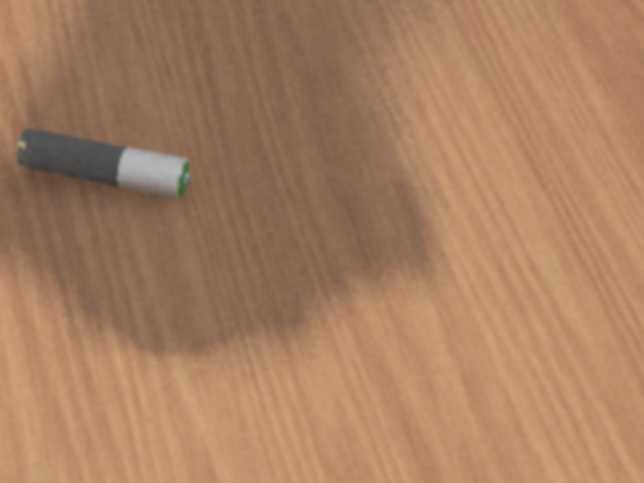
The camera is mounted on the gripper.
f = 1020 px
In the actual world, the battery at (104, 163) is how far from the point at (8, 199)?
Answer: 3 cm.
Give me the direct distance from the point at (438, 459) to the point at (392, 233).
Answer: 6 cm.
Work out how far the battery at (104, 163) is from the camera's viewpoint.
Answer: 25 cm.
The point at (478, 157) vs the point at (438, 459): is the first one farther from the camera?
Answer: Yep.
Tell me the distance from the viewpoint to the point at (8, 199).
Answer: 26 cm.
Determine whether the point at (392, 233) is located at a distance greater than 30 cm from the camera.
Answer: Nope.
